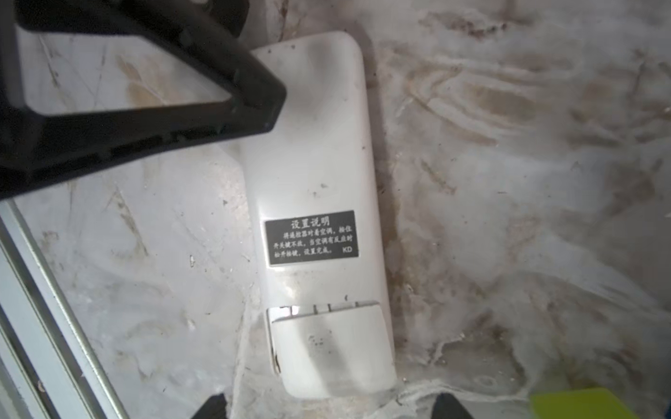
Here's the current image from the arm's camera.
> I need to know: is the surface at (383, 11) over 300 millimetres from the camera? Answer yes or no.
No
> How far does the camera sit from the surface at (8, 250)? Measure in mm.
The depth is 179 millimetres.
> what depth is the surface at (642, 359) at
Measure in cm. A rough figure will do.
It's about 13 centimetres away.
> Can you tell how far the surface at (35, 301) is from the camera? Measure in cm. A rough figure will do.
About 18 centimetres.
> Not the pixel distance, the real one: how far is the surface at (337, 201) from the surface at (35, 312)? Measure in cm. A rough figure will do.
Approximately 19 centimetres.
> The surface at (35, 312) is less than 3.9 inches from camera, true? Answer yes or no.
No
